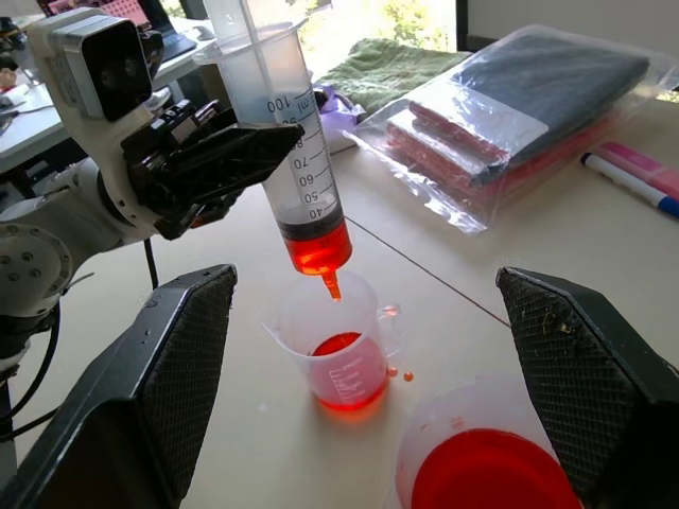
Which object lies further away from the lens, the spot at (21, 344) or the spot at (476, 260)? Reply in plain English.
The spot at (476, 260) is the farther one.
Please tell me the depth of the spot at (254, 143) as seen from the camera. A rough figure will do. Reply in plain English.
The spot at (254, 143) sits about 190 mm away.
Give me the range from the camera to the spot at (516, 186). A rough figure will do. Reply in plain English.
It's roughly 432 mm from the lens.
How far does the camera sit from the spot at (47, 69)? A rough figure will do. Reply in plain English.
Roughly 186 mm.
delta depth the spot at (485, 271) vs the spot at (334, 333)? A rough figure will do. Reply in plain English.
It's 52 mm farther away.
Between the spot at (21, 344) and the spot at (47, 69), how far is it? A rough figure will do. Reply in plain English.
Around 188 mm, point to point.
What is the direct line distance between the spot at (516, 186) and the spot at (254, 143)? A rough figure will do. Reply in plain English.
My estimate is 331 mm.
